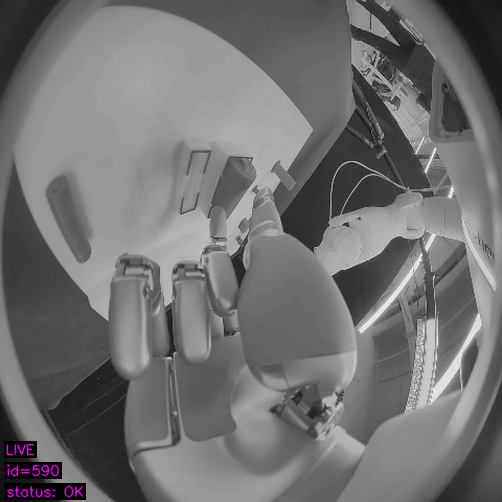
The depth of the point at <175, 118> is 2.7 inches.
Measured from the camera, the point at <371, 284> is 33.0 inches away.
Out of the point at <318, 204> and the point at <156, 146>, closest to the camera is the point at <156, 146>.
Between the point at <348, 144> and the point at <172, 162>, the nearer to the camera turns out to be the point at <172, 162>.
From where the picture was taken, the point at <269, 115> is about 5.1 inches away.
